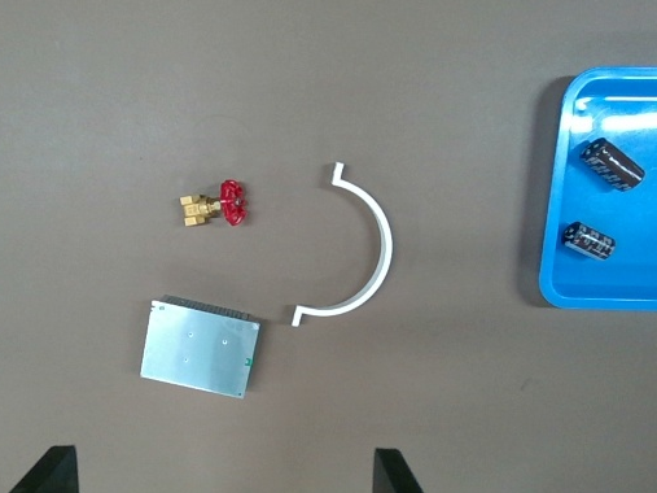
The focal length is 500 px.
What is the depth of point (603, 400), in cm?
63.0
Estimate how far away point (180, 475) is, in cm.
67.6
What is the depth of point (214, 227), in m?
0.61
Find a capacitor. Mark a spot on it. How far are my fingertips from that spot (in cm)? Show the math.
Where the fingertips would meet: at (225, 475), depth ≈ 16.4 cm
Capacitor: at (585, 240), depth ≈ 56.8 cm
Forward = object depth − fingertip depth = 56.8 − 16.4 = 40.4 cm
Right of the fingertips ≈ 38.5 cm
Down from the fingertips ≈ -11.4 cm
Straight-line distance = √(forward² + right² + down²) = √(40.4² + 38.5² + (-11.4)²) = 57.0 cm
